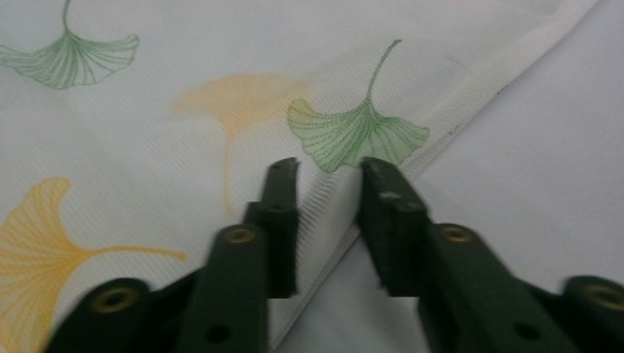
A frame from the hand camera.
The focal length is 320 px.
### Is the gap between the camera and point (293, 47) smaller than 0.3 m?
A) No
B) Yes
B) Yes

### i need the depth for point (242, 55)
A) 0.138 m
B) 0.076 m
A) 0.138 m

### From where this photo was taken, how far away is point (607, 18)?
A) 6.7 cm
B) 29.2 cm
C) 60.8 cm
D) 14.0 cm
D) 14.0 cm

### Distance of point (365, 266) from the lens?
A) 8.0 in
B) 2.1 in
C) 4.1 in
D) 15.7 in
C) 4.1 in

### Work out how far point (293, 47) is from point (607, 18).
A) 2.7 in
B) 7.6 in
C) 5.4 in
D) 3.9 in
C) 5.4 in

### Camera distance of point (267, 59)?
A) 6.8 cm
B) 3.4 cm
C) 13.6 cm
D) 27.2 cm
C) 13.6 cm

